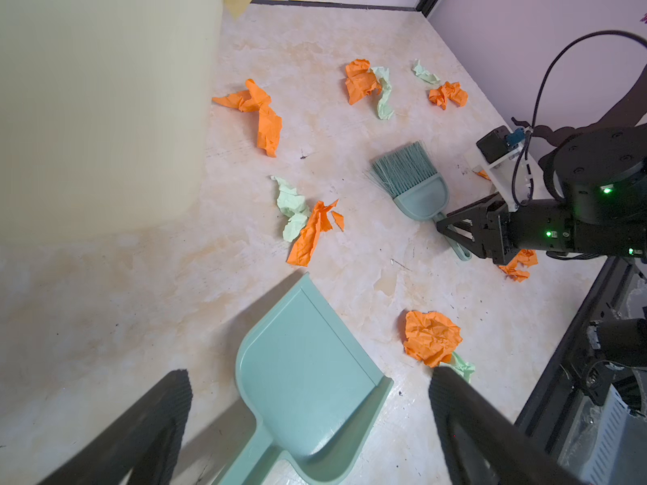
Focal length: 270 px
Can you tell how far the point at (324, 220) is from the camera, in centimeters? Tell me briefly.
Looking through the camera, the point at (324, 220) is about 33.3 cm away.
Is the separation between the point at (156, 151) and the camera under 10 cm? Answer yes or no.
no
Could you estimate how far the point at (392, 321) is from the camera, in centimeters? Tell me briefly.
Looking through the camera, the point at (392, 321) is about 34.1 cm away.
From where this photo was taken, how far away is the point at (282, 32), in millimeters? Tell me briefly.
Measured from the camera, the point at (282, 32) is 449 mm away.
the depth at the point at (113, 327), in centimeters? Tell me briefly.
In camera coordinates, the point at (113, 327) has a depth of 22.4 cm.
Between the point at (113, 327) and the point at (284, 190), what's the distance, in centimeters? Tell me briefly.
Taking depth into account, the point at (113, 327) and the point at (284, 190) are 21.5 cm apart.
